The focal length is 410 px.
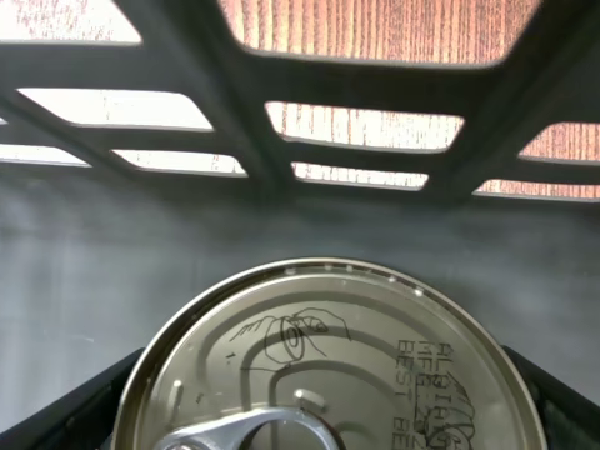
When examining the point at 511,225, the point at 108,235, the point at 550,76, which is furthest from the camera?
the point at 108,235

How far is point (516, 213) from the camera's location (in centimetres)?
9.0

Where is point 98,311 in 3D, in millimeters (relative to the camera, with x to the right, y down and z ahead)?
(-55, 24, 113)

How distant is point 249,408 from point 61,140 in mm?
60

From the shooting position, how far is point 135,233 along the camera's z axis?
11.2 centimetres

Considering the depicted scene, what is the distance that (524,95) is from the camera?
0.150ft

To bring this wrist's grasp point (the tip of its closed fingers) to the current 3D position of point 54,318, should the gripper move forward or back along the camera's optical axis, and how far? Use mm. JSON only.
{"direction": "forward", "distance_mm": 19}

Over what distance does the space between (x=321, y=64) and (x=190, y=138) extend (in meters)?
0.033

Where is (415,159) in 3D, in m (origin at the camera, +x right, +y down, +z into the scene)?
(0.020, -0.011, 0.067)

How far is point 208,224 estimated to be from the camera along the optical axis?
108mm

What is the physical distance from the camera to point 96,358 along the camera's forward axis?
0.112 m

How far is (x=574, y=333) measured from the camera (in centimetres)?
9.5

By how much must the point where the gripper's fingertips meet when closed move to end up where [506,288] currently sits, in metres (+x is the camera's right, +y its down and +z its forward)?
(0.046, -0.018, 0.001)

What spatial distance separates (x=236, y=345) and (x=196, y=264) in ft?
0.132

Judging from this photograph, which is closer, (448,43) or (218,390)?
(218,390)

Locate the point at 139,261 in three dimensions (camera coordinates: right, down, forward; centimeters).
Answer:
(-4.3, 1.0, 11.3)

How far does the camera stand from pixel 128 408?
7.5 cm

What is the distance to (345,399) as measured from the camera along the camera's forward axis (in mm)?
71

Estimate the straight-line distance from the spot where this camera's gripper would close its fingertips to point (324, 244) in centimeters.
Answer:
3.0

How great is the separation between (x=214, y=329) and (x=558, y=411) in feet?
0.200

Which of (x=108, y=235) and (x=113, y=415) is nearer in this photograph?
(x=113, y=415)

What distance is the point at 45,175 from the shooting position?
0.108 metres

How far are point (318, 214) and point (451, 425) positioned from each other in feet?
0.176

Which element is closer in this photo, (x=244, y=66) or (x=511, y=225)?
(x=244, y=66)

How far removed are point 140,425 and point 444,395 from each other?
0.181ft

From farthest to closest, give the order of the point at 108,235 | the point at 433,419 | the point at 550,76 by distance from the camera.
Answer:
1. the point at 108,235
2. the point at 433,419
3. the point at 550,76

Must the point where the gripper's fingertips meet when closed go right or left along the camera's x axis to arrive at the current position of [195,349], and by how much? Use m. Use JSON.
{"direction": "left", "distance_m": 0.024}
